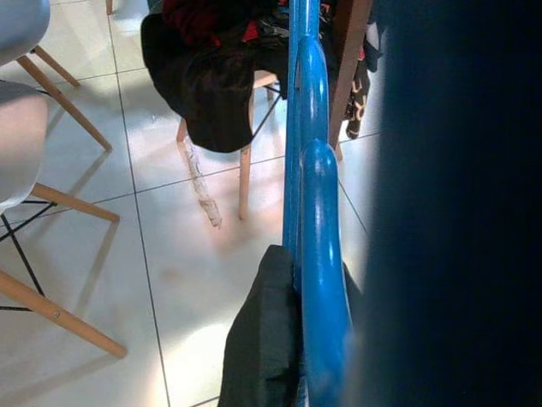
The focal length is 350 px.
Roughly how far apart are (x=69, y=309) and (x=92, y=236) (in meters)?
0.201

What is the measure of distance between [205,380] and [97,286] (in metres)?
0.362

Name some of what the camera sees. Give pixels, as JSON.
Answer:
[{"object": "blue hanger", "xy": [312, 213]}]

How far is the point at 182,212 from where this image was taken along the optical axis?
3.204ft

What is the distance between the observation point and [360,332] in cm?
6.3

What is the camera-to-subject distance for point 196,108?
2.236ft

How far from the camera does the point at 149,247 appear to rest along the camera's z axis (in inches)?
36.37

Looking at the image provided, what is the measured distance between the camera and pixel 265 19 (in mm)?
639

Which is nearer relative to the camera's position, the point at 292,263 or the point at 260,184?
the point at 292,263

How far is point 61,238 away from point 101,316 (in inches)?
10.31

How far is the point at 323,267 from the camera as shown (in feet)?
0.217

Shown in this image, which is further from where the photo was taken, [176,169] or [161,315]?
[176,169]

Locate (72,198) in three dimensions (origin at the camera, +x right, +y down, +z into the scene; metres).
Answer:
(-0.499, -0.013, 0.865)

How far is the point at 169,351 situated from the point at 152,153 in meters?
0.604

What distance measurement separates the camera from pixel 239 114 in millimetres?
669

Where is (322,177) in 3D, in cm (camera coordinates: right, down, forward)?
(1.1, -0.6, 7.6)

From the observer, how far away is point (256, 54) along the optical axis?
2.086 ft

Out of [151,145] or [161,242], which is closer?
[161,242]
